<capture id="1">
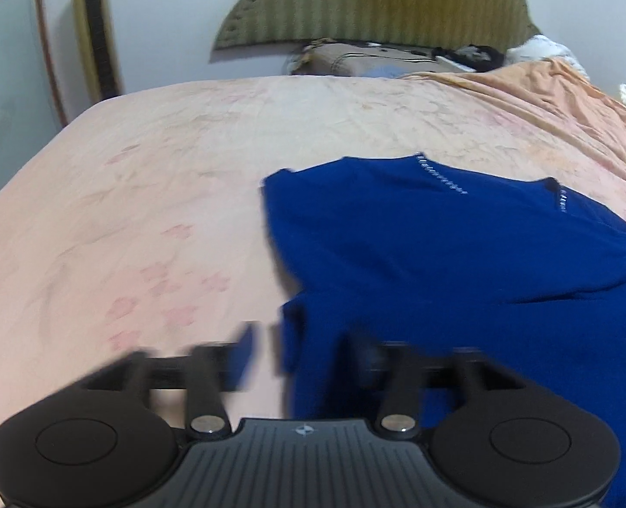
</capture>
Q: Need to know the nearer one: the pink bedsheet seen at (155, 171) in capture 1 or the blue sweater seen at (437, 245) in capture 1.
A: The blue sweater, by the look of it.
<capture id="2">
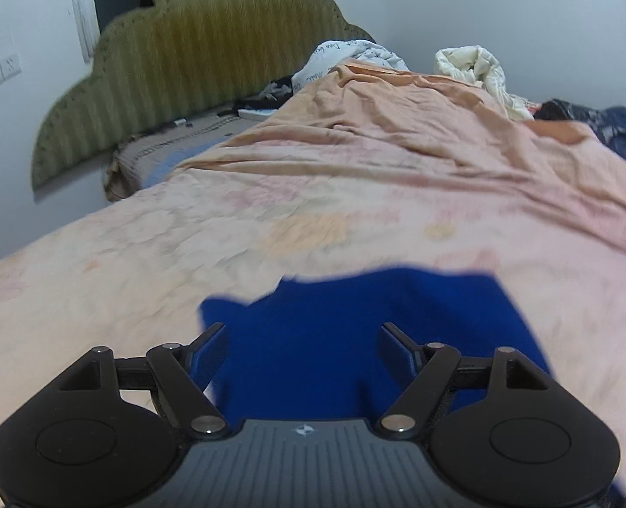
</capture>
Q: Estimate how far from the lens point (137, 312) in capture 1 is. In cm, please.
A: It's 18.9 centimetres away.
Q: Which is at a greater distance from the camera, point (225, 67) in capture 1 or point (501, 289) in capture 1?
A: Point (225, 67) in capture 1 sits farther back.
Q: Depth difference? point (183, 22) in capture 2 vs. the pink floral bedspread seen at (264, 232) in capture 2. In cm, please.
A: 65.5 centimetres, approximately.
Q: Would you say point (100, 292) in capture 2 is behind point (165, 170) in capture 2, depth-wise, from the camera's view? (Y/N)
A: N
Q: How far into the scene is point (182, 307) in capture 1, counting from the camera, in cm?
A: It's roughly 19.4 centimetres from the lens.
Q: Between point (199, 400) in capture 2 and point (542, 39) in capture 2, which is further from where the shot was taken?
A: Point (542, 39) in capture 2 is further away.
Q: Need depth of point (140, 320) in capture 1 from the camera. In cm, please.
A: 18.4 centimetres or so.
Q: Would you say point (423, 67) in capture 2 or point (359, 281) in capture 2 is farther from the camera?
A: The farther one is point (423, 67) in capture 2.
